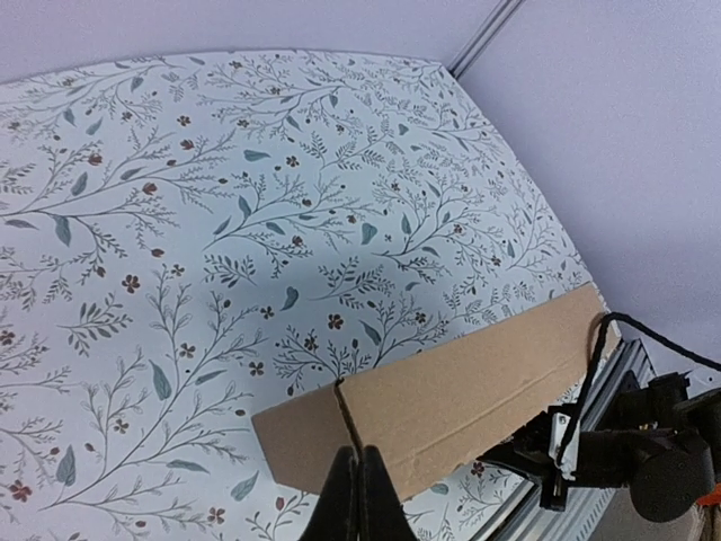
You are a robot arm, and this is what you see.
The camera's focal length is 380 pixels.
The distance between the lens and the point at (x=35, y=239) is 270 millimetres.
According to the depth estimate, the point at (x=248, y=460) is 281 millimetres from the camera.
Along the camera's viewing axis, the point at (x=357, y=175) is 483 millimetres out.
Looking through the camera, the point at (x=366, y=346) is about 379 millimetres away.
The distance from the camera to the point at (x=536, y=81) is 688 millimetres.
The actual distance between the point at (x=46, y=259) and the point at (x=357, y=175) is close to 369 millimetres.
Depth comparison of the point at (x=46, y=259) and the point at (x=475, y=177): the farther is the point at (x=475, y=177).
